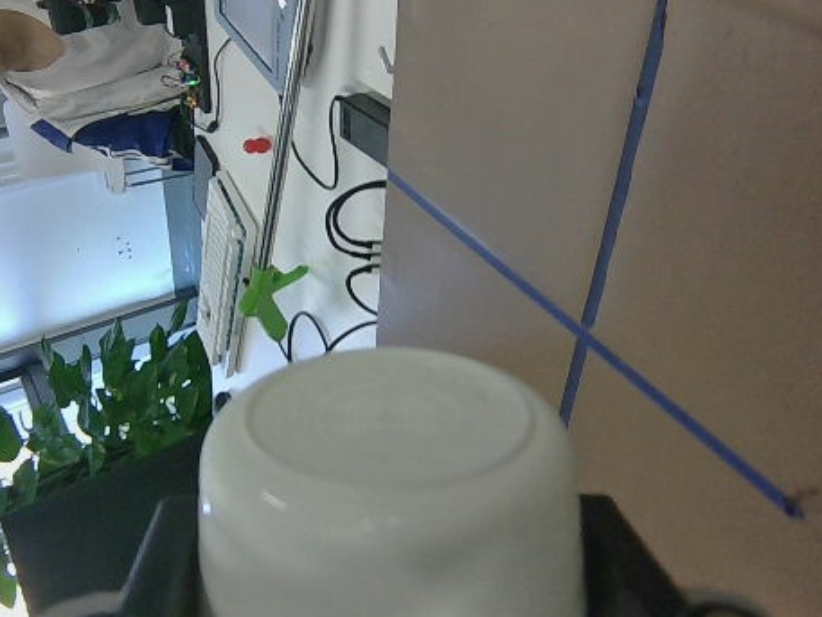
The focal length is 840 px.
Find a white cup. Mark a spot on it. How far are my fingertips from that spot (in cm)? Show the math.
Where the fingertips would meet: pixel (383, 535), depth ~ 16.0 cm
White cup: pixel (387, 504), depth ~ 10.5 cm
Forward = object depth - fingertip depth = 10.5 - 16.0 = -5.5 cm
Right of the fingertips ~ -0.4 cm
Down from the fingertips ~ -2.4 cm
Straight-line distance = sqrt(forward**2 + right**2 + down**2) = sqrt((-5.5)**2 + (-0.4)**2 + (-2.4)**2) = 6.0 cm
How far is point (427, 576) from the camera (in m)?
0.104
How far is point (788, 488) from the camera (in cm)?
44.3
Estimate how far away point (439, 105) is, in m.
0.627
